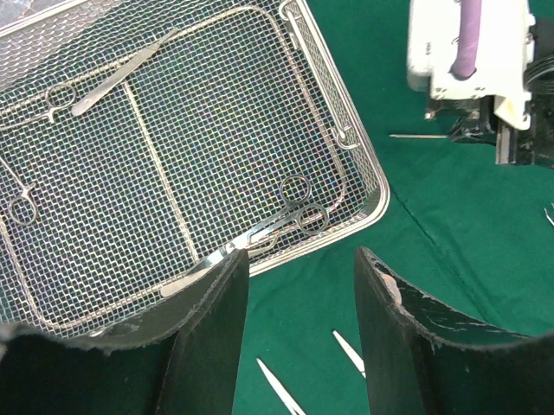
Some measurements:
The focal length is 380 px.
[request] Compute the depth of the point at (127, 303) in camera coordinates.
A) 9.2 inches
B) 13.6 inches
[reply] B
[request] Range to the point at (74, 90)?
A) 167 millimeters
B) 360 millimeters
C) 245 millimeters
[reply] B
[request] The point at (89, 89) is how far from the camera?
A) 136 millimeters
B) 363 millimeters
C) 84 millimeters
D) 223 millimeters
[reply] B
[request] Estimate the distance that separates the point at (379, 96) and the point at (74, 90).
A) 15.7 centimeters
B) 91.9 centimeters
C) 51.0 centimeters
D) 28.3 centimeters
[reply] D
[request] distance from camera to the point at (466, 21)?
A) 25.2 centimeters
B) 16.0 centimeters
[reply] B
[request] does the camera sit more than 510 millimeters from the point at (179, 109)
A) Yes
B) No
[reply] B
